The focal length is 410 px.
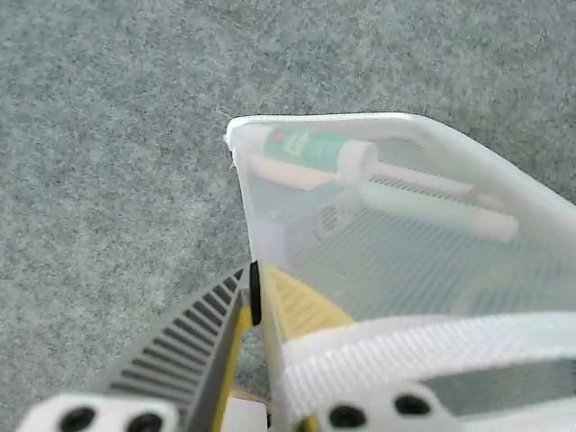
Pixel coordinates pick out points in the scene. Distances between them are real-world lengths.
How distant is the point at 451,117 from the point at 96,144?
22.1 cm

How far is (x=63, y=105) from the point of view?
0.242 meters

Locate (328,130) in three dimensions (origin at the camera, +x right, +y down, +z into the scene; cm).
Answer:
(2.6, -4.1, 21.2)

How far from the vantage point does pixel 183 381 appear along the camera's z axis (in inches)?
2.54

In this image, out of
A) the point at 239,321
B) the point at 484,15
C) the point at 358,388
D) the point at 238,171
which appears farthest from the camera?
the point at 484,15

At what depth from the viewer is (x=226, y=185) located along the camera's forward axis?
0.254 metres

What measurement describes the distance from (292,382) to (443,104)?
243 millimetres

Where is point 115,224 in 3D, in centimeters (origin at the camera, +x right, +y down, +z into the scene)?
(-10.0, 0.9, 25.1)

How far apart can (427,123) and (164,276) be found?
0.186 meters

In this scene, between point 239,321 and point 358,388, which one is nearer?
point 358,388

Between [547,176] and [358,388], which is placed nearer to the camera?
[358,388]

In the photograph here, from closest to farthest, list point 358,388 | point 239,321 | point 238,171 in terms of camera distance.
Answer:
point 358,388 < point 239,321 < point 238,171

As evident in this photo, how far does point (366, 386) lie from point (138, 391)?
0.034 metres

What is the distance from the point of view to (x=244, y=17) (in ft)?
0.805

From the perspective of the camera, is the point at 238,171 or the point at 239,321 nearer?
the point at 239,321

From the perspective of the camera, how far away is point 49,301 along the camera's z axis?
0.827 ft

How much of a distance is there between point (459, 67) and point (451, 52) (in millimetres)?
10

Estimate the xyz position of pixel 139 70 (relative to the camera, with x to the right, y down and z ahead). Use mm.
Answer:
(-83, -82, 243)

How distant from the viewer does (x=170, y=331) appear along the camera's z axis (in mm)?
76

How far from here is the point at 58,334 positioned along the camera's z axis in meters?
0.254

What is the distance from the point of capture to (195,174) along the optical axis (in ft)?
0.829

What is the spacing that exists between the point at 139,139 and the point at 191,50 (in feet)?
0.202

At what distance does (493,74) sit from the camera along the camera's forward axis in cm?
26.4
